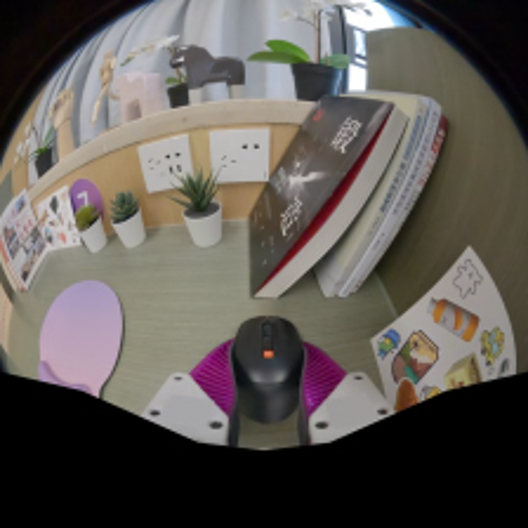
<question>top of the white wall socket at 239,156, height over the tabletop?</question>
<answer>It reaches 15.6 centimeters.</answer>
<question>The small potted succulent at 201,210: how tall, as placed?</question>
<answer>It stands 10.3 centimeters high.</answer>
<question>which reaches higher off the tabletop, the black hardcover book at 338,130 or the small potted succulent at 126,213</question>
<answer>The black hardcover book is taller.</answer>
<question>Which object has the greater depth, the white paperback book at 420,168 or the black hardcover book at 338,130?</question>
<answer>The more distant is the black hardcover book.</answer>
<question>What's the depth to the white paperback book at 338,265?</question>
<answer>About 22.0 centimeters.</answer>
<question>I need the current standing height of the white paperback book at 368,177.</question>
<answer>It stands 21.2 centimeters high.</answer>
